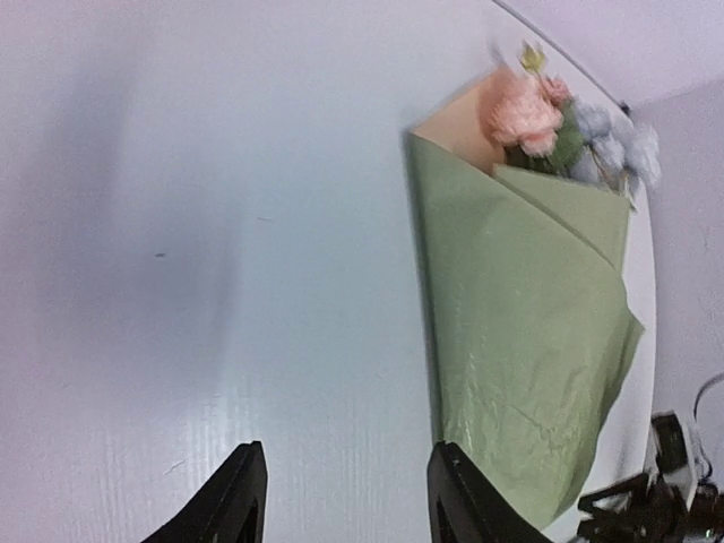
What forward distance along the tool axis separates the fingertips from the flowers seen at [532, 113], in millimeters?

266 millimetres

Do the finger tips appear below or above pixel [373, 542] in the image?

Above

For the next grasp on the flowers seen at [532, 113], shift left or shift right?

Right

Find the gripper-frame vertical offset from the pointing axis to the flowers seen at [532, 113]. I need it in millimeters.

Up: 79 millimetres

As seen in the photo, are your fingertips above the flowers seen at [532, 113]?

No

